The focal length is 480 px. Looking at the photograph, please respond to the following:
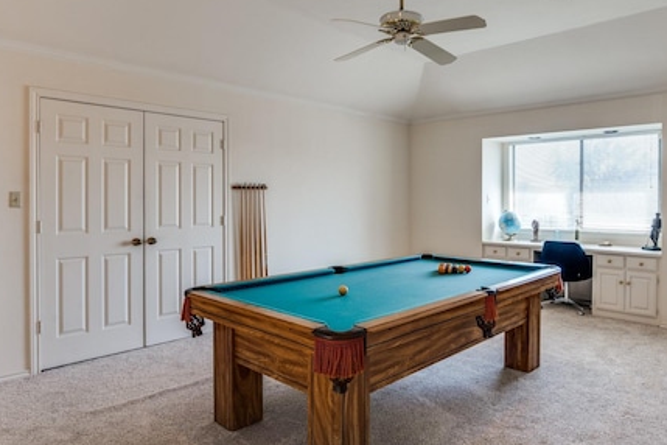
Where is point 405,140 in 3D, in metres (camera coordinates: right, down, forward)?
(1.05, -1.19, 6.84)

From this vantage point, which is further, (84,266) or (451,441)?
(84,266)

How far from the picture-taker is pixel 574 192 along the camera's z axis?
19.1 ft

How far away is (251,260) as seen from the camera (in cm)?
504

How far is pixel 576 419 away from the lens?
2.76 meters

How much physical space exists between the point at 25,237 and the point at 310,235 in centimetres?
275

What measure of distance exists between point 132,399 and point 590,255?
4.65 metres

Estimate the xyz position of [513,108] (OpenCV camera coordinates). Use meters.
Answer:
(2.25, -1.42, 5.73)

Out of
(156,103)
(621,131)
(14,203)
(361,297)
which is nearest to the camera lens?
(361,297)

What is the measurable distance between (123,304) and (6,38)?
220 cm

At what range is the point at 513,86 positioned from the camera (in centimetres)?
524

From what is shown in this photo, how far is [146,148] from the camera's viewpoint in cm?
433

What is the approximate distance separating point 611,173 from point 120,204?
209 inches

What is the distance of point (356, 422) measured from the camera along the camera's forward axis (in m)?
2.21

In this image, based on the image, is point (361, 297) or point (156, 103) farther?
point (156, 103)

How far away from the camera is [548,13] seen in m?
3.75

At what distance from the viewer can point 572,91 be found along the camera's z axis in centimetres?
500

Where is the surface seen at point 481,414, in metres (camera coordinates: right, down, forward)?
(0.91, 1.17, 2.87)

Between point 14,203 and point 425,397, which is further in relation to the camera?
point 14,203

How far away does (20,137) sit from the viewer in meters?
3.74

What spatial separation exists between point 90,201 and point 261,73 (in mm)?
1938

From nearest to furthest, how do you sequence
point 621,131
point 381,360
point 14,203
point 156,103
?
point 381,360 < point 14,203 < point 156,103 < point 621,131

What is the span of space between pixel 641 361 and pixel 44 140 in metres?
4.97
